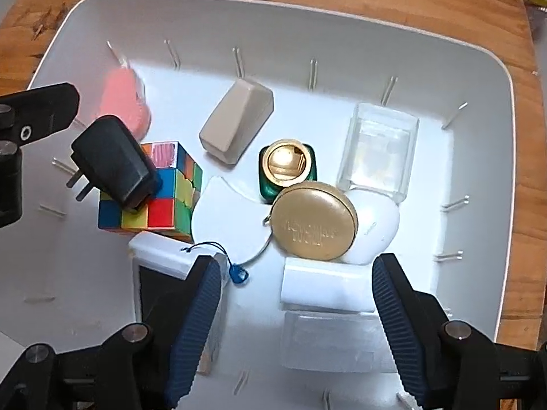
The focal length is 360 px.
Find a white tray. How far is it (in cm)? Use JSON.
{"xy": [481, 65], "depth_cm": 19.4}
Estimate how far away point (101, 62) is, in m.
0.250
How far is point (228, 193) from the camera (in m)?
0.225
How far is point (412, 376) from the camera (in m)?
0.073
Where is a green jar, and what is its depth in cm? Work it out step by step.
Position in the image: (286, 168)
Opposite edges: (258, 179), (313, 151)
Size in the image = √((313 - 258)² + (179 - 151)²) = 62 px
Real size ≈ 3.8 cm
Distance from the camera = focal length · real size / size in the image = 360 · 3.8 / 62 = 22.1 cm
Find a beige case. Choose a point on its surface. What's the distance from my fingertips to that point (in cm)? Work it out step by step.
Where the fingertips would meet: pixel (300, 269), depth ≈ 12.9 cm
Beige case: pixel (234, 122), depth ≈ 22.2 cm
Forward = object depth - fingertip depth = 22.2 - 12.9 = 9.3 cm
Right of the fingertips ≈ -4.2 cm
Down from the fingertips ≈ -6.8 cm
Total distance = √(forward² + right² + down²) = √(9.3² + (-4.2)² + (-6.8)²) = 12.3 cm
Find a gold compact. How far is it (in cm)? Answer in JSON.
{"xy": [313, 220], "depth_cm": 20.0}
